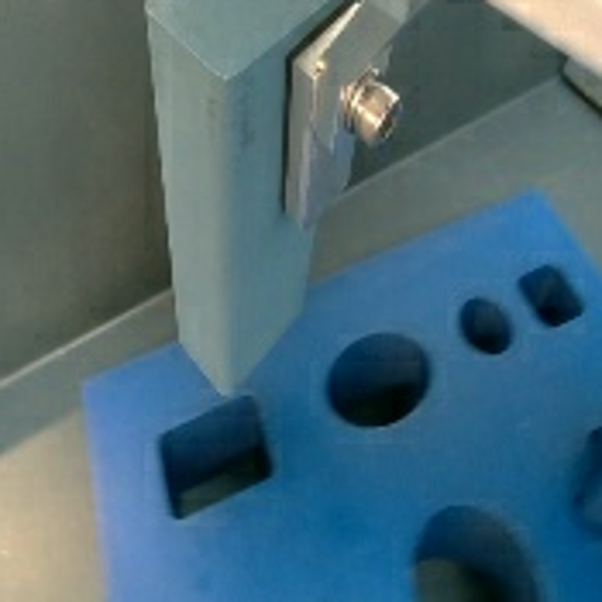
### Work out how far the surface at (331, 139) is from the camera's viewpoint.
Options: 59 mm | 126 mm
126 mm

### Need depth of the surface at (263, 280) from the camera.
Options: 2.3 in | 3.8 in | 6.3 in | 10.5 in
6.3 in

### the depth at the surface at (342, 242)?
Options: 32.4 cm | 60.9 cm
32.4 cm

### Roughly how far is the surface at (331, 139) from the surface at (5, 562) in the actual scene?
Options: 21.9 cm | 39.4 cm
21.9 cm

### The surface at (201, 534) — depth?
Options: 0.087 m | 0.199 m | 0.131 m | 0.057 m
0.199 m

